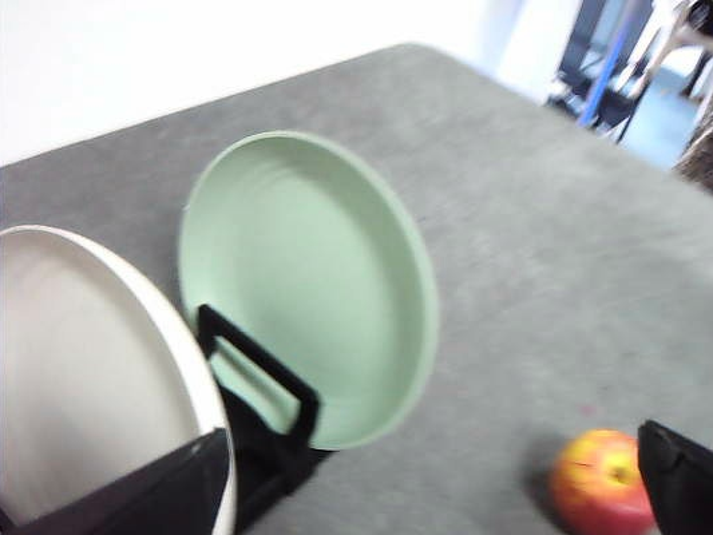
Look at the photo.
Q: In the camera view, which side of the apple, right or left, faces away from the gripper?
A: right
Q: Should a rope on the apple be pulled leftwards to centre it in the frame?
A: yes
